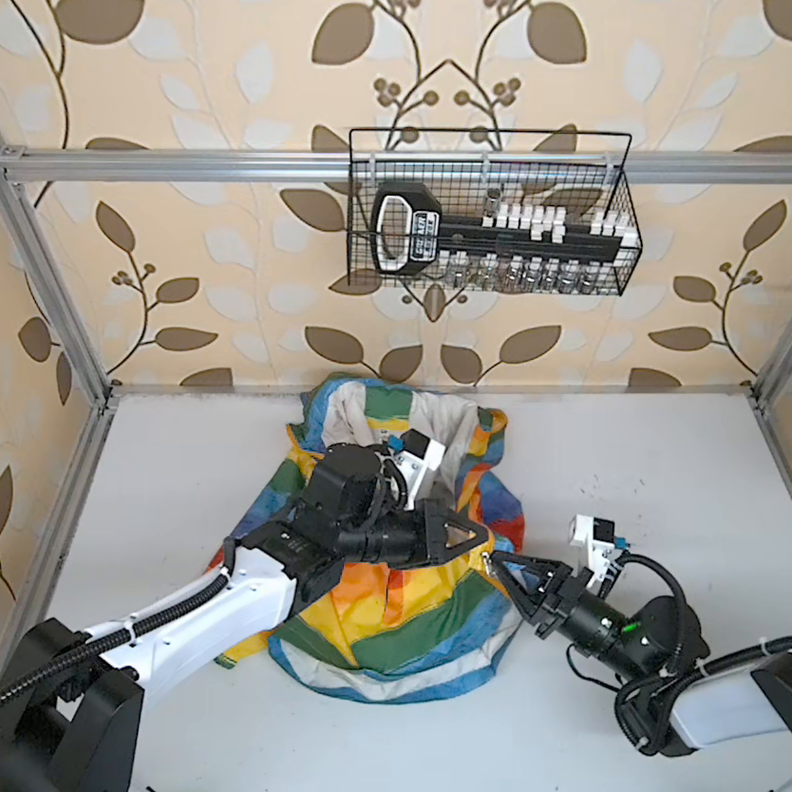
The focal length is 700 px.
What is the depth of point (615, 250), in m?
0.848
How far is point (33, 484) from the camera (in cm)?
101.8
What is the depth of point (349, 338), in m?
1.183
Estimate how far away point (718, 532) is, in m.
1.040
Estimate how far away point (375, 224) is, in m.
0.839
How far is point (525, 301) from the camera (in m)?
1.118
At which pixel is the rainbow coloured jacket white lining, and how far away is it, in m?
(443, 630), 0.924 m
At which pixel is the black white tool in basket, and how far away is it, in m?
(409, 229), 0.844 m
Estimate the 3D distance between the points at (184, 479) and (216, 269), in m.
0.330
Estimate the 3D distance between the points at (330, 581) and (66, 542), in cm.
59.4
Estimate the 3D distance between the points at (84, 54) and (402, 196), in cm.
42.8
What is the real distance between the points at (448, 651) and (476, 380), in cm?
52.6
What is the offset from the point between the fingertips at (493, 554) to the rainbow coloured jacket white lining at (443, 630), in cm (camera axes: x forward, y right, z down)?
13.2, -4.7, 11.8
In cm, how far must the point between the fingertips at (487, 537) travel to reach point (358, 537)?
16.7
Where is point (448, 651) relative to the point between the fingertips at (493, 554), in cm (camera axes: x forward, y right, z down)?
11.2, -4.1, 14.1
